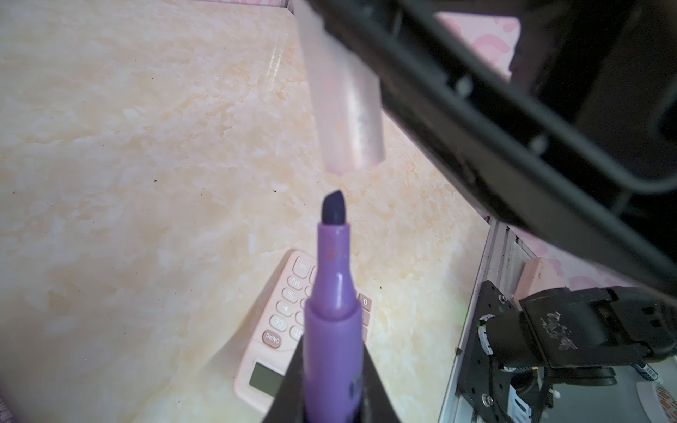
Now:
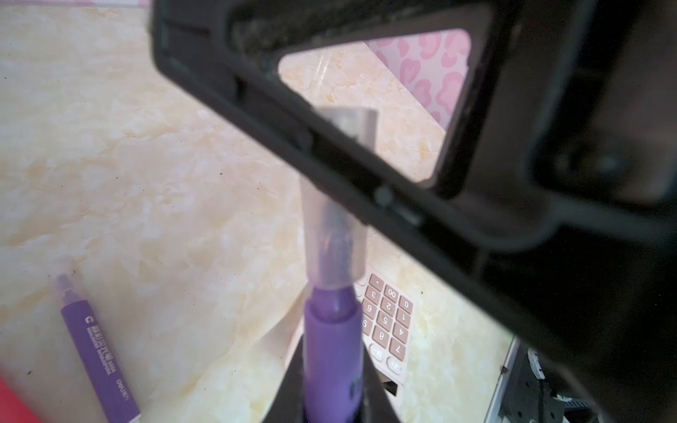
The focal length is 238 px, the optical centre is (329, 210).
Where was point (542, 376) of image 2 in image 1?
[490, 352]
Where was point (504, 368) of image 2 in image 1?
[458, 350]
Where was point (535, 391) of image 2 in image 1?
[485, 366]
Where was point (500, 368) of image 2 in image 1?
[455, 350]
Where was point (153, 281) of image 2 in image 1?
[70, 313]
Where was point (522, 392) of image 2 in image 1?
[474, 370]
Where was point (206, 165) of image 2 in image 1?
[136, 172]
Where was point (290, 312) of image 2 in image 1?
[242, 327]
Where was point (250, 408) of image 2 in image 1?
out of view
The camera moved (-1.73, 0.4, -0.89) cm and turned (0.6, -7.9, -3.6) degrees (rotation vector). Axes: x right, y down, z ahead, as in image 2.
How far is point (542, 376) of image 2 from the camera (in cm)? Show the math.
In image 1: (490, 352)
Lens distortion: small, but non-square pixels can throw off triangulation
Depth ≈ 30.5 cm
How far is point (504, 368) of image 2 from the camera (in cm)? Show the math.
In image 1: (458, 350)
Lens distortion: small, but non-square pixels can throw off triangulation
Depth ≈ 30.6 cm
